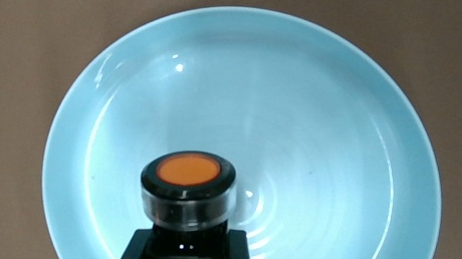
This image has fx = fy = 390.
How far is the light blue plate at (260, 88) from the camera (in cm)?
17.6
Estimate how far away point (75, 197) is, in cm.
20.3
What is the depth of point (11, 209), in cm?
22.4
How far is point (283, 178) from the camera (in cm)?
18.9
